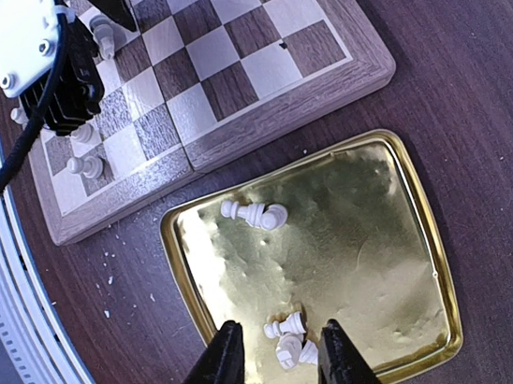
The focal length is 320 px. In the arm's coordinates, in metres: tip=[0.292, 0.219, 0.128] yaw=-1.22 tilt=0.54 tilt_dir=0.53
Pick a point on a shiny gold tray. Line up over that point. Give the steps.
Shiny gold tray: pixel (357, 257)
Going straight down, the gripper lands at: (298, 264)
Error right in the image ≈ 0.040 m
Error up in the image ≈ 0.005 m
Image right, in the arm's axes = (cos(yaw), sin(yaw)) = (cos(-1.22), sin(-1.22)) = (0.344, -0.939)
Image up, in the arm's axes = (-sin(yaw), cos(yaw)) = (0.939, 0.344)
Move = error right * image right + error up * image up = 0.040 * (0.344, -0.939) + 0.005 * (0.939, 0.344) = (0.018, -0.036) m
Target = tip + move = (0.292, 0.219) + (0.018, -0.036) = (0.310, 0.183) m
Length of the move = sqrt(0.018^2 + (-0.036)^2) = 0.040 m
Lined up before moving (within 0.02 m)? 0.040 >= 0.02, so no
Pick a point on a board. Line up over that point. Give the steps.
Board: pixel (253, 44)
Going straight down, the gripper lands at: (298, 264)
Error right in the image ≈ -0.023 m
Error up in the image ≈ 0.143 m
Image right, in the arm's axes = (cos(yaw), sin(yaw)) = (cos(-1.22), sin(-1.22)) = (0.344, -0.939)
Image up, in the arm's axes = (-sin(yaw), cos(yaw)) = (0.939, 0.344)
Move = error right * image right + error up * image up = -0.023 * (0.344, -0.939) + 0.143 * (0.939, 0.344) = (0.126, 0.071) m
Target = tip + move = (0.292, 0.219) + (0.126, 0.071) = (0.418, 0.290) m
Length of the move = sqrt(0.126^2 + 0.071^2) = 0.145 m
Lined up before moving (within 0.02 m)? 0.145 >= 0.02, so no
